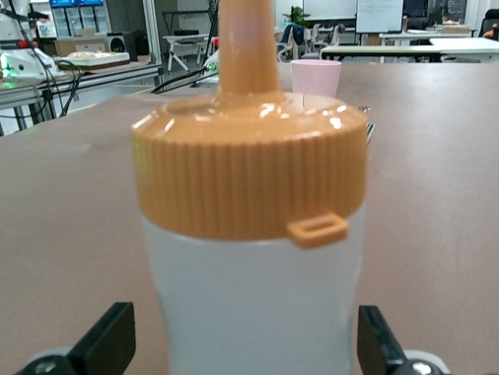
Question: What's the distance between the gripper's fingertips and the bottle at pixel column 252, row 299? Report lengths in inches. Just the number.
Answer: 2.7

